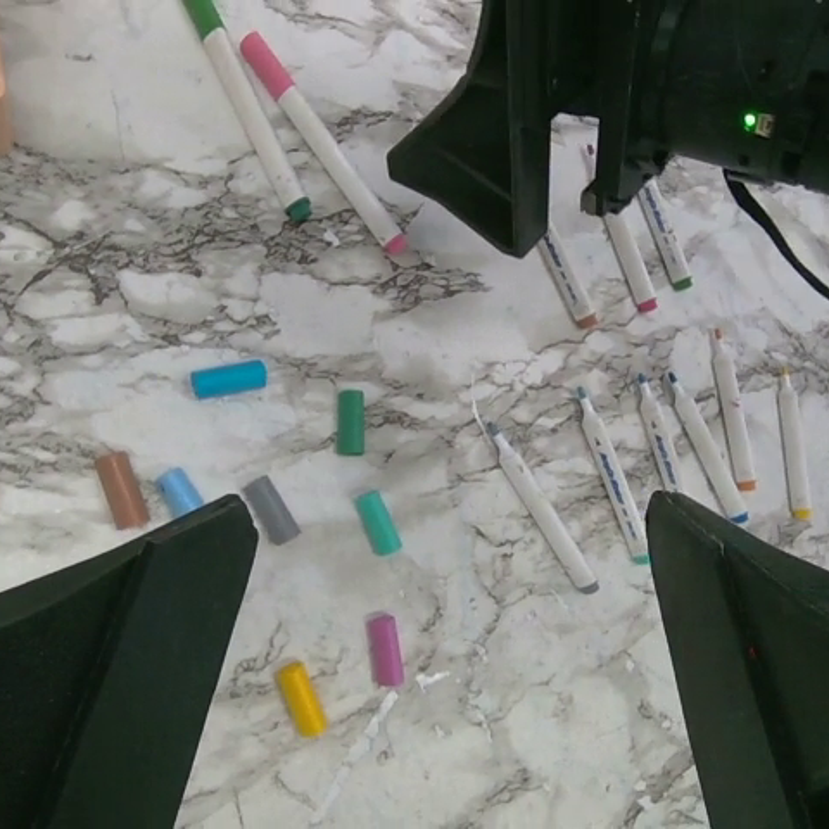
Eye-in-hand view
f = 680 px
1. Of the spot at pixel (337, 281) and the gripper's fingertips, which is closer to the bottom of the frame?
The gripper's fingertips are closer to the bottom edge than the spot at pixel (337, 281).
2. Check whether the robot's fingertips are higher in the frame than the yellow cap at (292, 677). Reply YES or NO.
YES.
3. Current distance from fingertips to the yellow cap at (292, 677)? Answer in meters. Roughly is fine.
0.18m away.
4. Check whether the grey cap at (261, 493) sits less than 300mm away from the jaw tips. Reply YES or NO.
YES.
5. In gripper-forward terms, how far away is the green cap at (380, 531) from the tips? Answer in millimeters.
86mm or so.
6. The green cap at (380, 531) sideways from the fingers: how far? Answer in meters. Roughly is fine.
It's 0.04m to the left.
